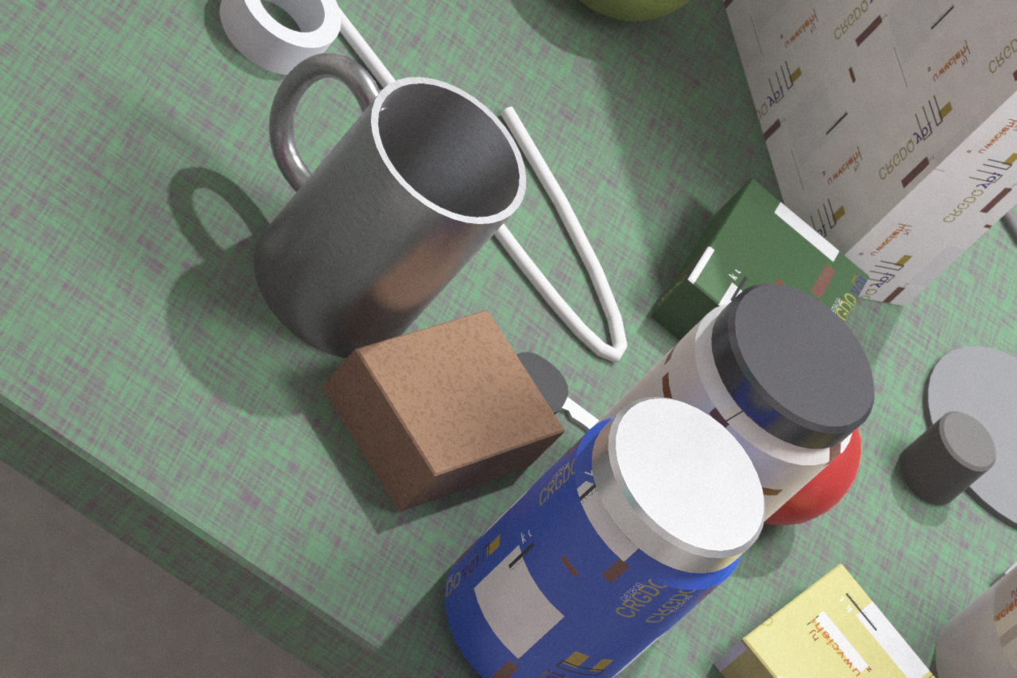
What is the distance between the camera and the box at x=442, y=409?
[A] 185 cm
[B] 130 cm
B
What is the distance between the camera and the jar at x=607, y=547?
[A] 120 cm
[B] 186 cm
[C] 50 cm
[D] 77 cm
A
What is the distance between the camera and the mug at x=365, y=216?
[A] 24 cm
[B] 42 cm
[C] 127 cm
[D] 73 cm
C
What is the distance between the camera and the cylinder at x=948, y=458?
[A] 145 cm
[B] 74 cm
A
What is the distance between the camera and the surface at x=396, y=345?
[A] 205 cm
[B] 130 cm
B
